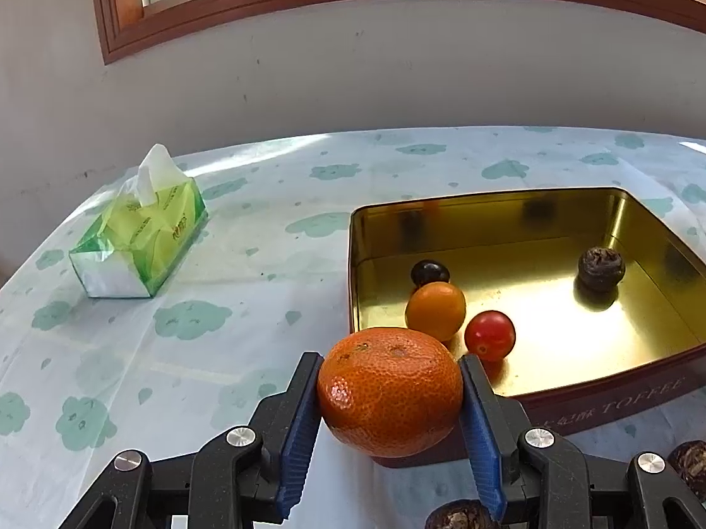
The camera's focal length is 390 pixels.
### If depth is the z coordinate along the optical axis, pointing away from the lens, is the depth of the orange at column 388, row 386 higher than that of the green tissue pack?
no

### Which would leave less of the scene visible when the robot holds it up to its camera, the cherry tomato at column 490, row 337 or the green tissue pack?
the green tissue pack

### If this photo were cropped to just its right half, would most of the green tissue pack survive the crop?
no

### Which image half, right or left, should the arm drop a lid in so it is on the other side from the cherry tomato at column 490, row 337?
left

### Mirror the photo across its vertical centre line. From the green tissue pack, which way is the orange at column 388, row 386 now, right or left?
left

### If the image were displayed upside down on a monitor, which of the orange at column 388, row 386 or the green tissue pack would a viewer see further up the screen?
the orange

